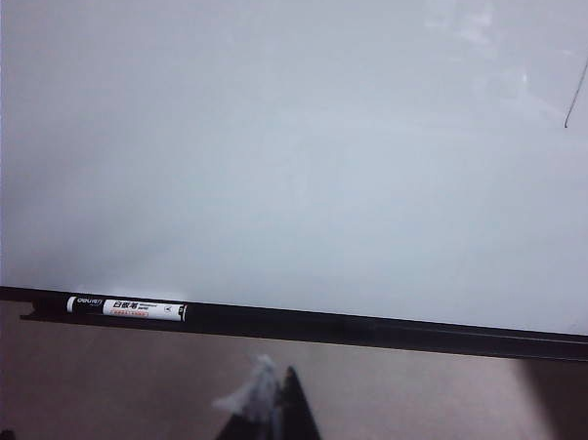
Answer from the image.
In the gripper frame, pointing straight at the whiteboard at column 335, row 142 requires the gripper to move down.
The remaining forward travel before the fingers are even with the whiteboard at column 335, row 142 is 11.6in.
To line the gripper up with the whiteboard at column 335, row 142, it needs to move 0.7in to the right.
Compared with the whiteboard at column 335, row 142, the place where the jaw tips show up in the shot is lower.
